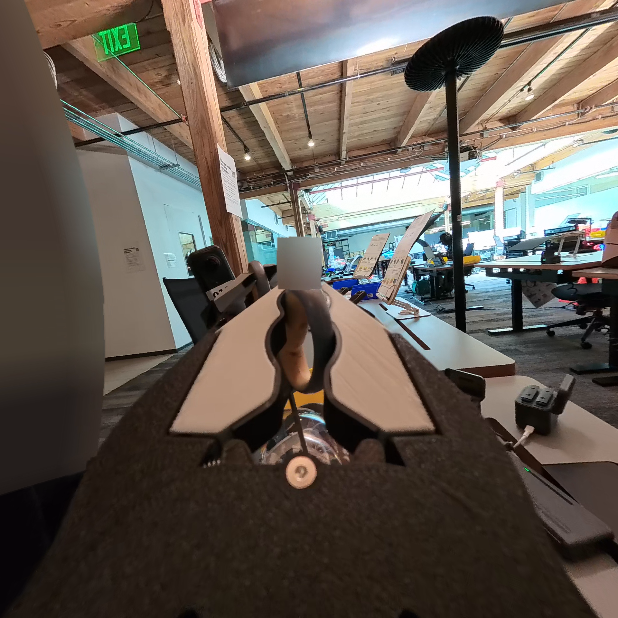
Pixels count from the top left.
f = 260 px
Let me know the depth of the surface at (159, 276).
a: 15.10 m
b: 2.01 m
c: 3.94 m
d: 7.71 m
c
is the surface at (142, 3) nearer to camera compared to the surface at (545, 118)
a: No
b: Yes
b
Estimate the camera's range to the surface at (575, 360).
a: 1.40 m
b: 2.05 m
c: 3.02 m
b
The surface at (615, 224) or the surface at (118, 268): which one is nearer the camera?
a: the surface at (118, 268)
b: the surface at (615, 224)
b
